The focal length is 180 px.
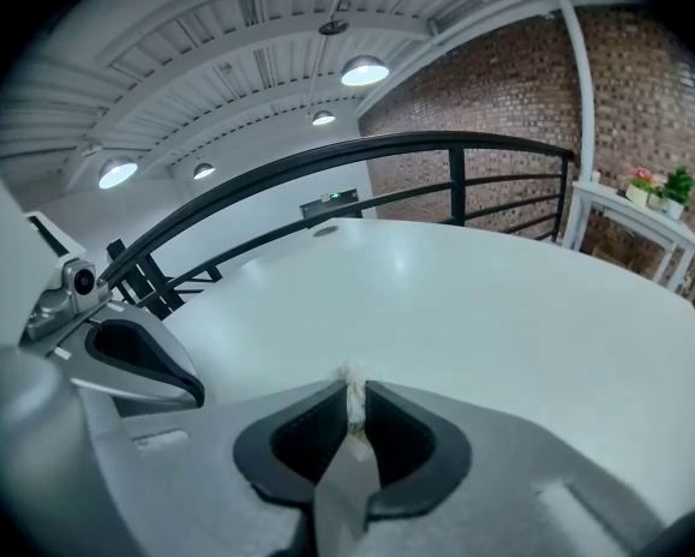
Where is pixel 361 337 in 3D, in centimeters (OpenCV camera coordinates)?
(1.2, 5.0, 14.7)

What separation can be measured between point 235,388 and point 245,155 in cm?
573.3

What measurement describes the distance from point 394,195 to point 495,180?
0.613 meters

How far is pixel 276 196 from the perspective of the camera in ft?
15.720

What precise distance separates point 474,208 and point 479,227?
289 mm

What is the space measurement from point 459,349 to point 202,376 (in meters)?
0.249

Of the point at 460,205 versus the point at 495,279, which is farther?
the point at 460,205

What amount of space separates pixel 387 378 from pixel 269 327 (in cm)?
14.1

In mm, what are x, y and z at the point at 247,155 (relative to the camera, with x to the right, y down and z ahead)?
(-2625, -3245, 4030)

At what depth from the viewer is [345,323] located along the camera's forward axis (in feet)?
0.548

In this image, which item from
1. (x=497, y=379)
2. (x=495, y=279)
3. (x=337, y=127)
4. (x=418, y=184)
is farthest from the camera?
(x=337, y=127)

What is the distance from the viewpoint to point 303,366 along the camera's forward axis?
13.8 cm

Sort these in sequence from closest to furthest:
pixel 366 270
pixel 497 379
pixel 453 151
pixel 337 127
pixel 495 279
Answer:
pixel 497 379 < pixel 495 279 < pixel 366 270 < pixel 453 151 < pixel 337 127

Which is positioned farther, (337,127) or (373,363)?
(337,127)

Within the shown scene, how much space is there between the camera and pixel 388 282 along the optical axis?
0.660ft

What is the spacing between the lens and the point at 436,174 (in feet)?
8.795

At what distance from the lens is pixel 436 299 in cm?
15.9

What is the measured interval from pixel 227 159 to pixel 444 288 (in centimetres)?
586.2

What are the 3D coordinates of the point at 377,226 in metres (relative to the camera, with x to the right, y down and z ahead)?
(0.062, -0.109, 0.370)

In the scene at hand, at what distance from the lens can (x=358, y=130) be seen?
456.6 centimetres

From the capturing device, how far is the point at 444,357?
0.111 meters

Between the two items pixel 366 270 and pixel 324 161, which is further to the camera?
pixel 324 161

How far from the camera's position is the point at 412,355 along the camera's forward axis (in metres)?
0.120
